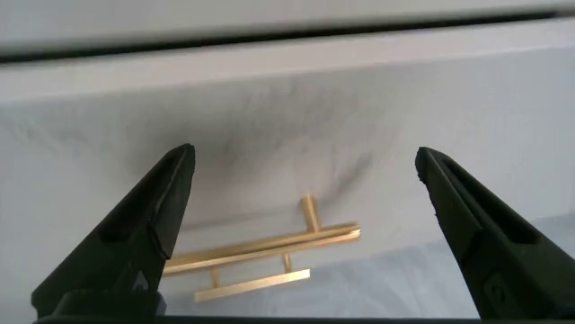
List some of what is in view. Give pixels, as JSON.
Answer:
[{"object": "gold handle", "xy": [269, 252]}]

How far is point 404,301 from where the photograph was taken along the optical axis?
0.54m
